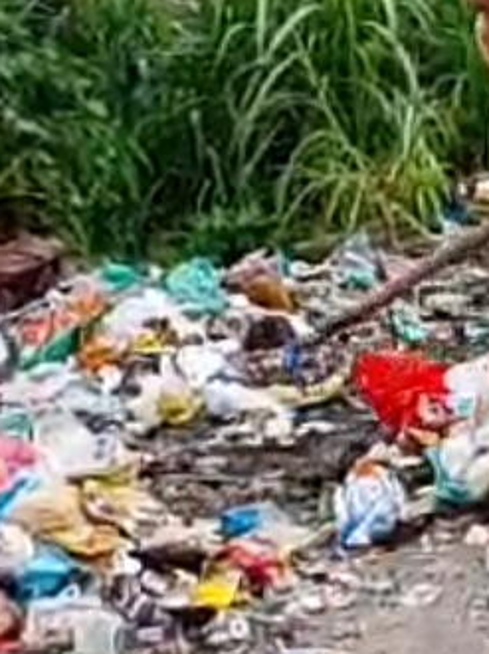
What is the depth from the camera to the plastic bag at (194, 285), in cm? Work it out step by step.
Edges: (162, 287), (224, 287)
Actual size parallel to the image plane ~ 19.0 cm
Apparent size = 224 - 162 = 62 px
Focal length ~ 2430 px
Depth = focal length * actual size / apparent size = 2430 * 19.0 / 62 = 744.7 cm
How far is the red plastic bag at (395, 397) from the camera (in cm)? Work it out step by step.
Edges: (355, 389), (449, 389)
Actual size parallel to the image plane ~ 24.1 cm
Apparent size = 449 - 355 = 94 px
Depth = focal length * actual size / apparent size = 2430 * 24.1 / 94 = 623.0 cm
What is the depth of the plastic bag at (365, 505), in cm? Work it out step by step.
Edges: (367, 460), (367, 548)
Actual size parallel to the image plane ~ 19.7 cm
Apparent size = 548 - 460 = 88 px
Depth = focal length * actual size / apparent size = 2430 * 19.7 / 88 = 544.0 cm
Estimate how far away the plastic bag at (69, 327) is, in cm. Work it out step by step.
Edges: (18, 360), (112, 292)
Actual size parallel to the image plane ~ 33.6 cm
Apparent size = sqrt((112 - 18)**2 + (360 - 292)**2) = 116 px
Depth = focal length * actual size / apparent size = 2430 * 33.6 / 116 = 703.9 cm
